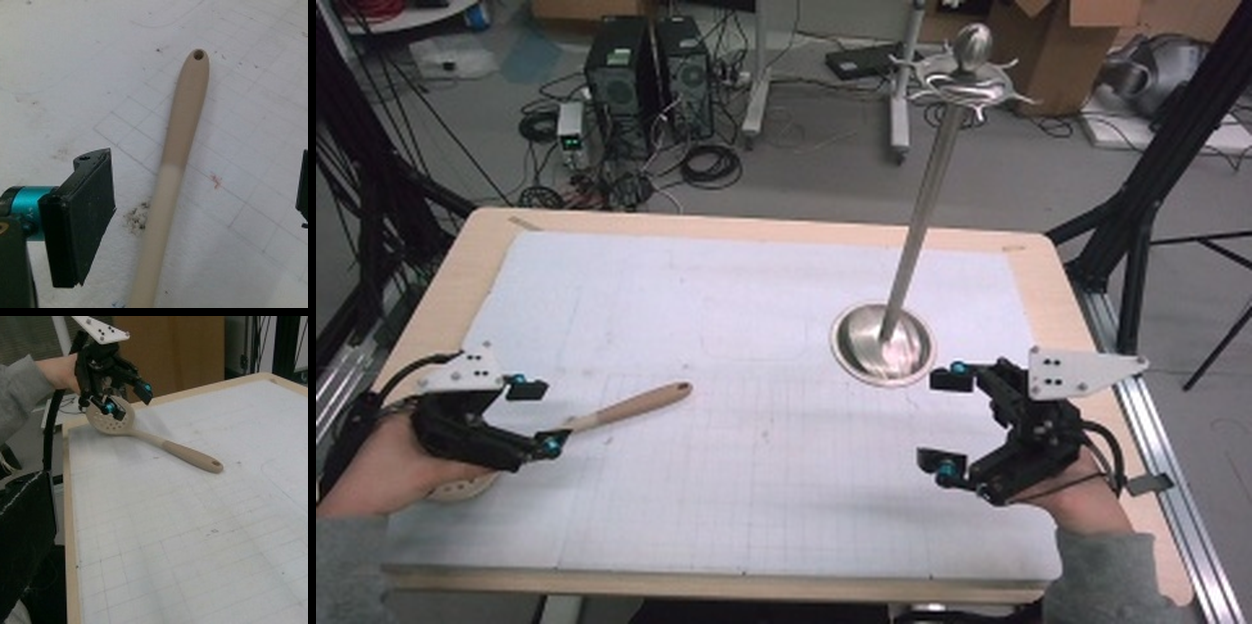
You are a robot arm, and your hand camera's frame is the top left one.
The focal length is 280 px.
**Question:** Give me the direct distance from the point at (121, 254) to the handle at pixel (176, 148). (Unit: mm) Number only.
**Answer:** 77

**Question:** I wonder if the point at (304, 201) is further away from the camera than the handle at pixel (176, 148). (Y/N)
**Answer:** N.

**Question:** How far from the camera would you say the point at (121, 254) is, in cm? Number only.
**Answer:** 16.3

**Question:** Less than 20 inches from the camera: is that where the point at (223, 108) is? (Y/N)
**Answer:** Y.

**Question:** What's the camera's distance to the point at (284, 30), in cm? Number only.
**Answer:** 26.5

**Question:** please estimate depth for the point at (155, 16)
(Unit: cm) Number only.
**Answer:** 28.2

